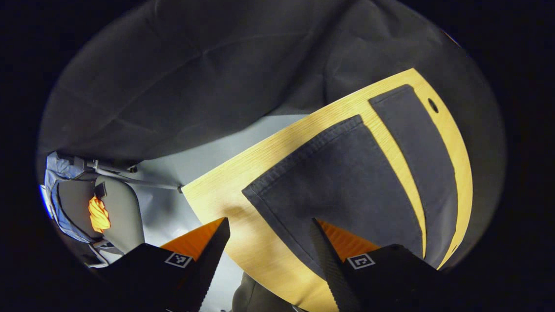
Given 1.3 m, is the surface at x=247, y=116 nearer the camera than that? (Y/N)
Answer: Y.
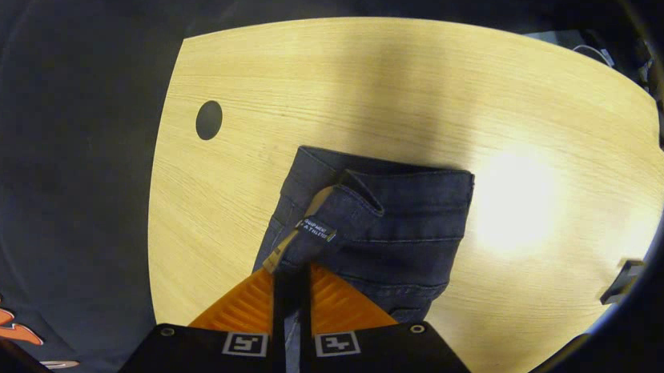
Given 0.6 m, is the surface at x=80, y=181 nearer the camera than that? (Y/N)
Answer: Y.
